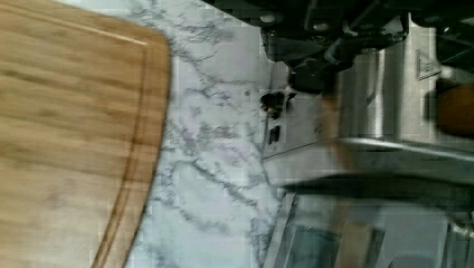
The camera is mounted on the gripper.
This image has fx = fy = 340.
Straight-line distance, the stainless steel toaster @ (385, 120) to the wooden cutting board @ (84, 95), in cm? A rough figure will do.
27cm
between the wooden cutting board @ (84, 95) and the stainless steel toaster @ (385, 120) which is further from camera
The wooden cutting board
